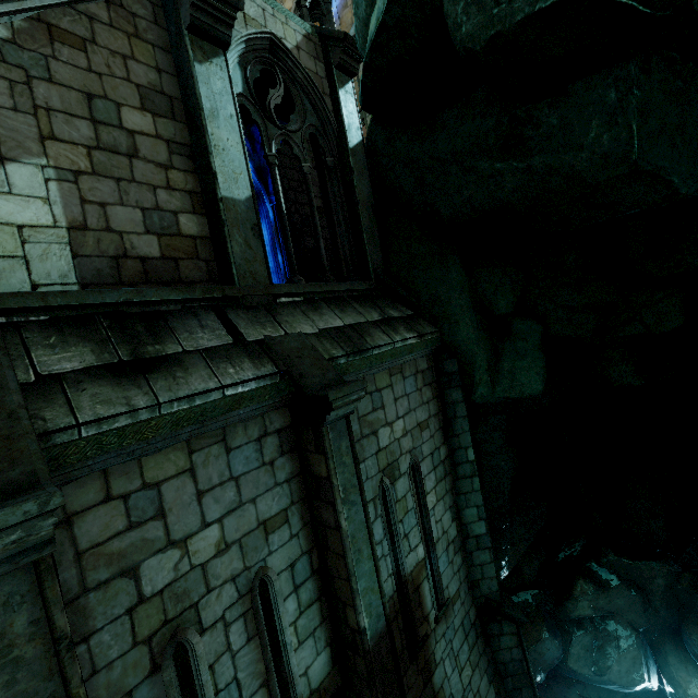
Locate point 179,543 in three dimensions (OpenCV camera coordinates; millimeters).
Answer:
(-1686, 1935, 3469)

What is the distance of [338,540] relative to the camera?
4.36 meters

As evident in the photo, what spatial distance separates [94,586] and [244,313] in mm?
3211

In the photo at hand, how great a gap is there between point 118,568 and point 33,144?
4.42m

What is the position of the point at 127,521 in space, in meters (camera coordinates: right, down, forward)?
(-2.02, 1.57, 3.17)

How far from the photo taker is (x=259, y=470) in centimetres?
421

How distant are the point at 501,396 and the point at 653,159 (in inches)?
198

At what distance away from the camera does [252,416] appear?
4.17 metres

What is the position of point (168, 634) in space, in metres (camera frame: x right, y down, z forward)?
(-1.72, 2.71, 3.32)

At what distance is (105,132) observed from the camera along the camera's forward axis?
169 inches

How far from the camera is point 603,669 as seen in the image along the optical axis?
12.5m

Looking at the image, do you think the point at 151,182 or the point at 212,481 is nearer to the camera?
the point at 212,481

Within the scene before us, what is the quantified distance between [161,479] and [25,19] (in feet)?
17.1

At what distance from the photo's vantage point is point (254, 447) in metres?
4.20

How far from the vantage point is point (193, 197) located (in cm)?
503

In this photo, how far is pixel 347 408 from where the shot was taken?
445 cm

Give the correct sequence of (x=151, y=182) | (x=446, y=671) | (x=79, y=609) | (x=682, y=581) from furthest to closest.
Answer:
(x=682, y=581), (x=446, y=671), (x=151, y=182), (x=79, y=609)

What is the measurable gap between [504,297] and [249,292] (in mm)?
5027

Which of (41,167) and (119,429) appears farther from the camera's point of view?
(41,167)

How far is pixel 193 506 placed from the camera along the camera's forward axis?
3611mm

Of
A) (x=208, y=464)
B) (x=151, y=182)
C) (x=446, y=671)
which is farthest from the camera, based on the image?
(x=446, y=671)

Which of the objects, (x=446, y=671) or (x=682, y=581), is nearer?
(x=446, y=671)

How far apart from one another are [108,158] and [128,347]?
254 centimetres
